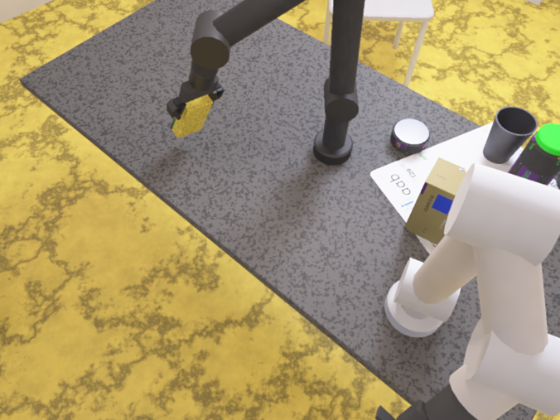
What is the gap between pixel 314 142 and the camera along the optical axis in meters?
1.060

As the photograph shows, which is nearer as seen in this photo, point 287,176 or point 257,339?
point 287,176

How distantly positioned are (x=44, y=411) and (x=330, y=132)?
1315mm

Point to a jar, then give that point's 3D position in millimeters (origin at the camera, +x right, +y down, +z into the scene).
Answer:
(545, 154), at (512, -107, 917)

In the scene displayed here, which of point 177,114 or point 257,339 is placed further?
point 257,339

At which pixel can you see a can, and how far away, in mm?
(409,136), 1067 mm

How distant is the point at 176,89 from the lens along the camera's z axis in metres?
1.194

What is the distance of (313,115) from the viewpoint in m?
1.151

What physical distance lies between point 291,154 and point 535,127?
0.517 meters

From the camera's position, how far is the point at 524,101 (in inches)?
92.48

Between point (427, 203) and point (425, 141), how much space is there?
239mm

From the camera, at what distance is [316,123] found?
1136 mm

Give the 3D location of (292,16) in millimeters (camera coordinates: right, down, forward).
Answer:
(74, -1123, 2711)

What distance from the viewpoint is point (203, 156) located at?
3.522 ft

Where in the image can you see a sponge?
(192, 117)

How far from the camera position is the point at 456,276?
0.598 m

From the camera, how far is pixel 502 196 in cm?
44.4

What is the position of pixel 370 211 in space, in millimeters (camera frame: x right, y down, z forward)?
(192, 3, 998)

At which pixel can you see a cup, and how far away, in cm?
[507, 141], 100.0 cm

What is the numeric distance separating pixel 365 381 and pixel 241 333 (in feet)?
1.499

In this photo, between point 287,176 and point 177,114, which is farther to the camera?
point 287,176
